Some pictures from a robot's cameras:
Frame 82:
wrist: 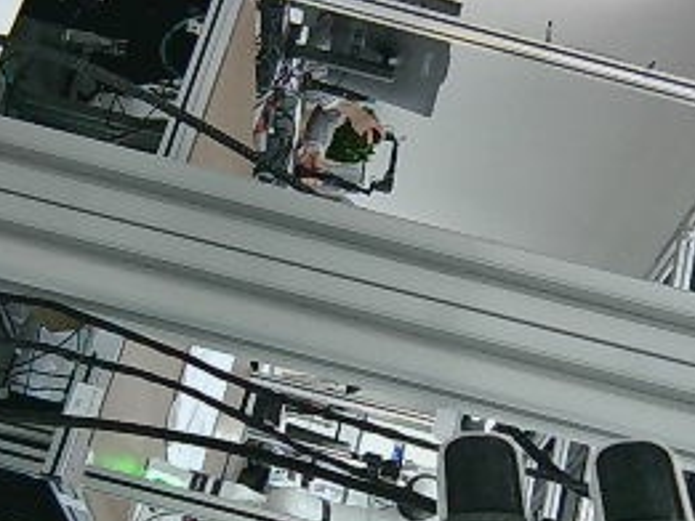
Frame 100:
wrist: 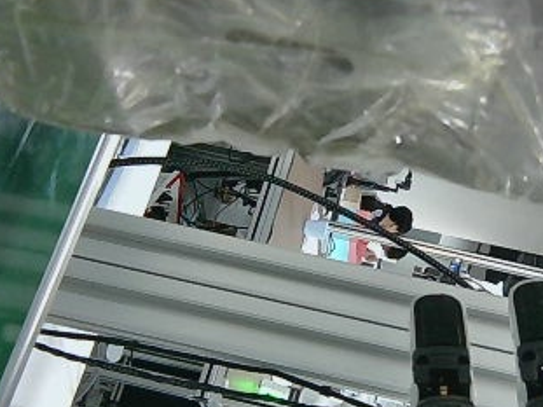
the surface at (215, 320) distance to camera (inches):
16.8
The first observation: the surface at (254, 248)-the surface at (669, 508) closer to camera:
surface at (669, 508)
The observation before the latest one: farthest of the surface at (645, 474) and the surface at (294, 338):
surface at (294, 338)
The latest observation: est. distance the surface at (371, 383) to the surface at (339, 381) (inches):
0.7
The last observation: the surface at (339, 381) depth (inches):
16.5
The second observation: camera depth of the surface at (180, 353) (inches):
17.1
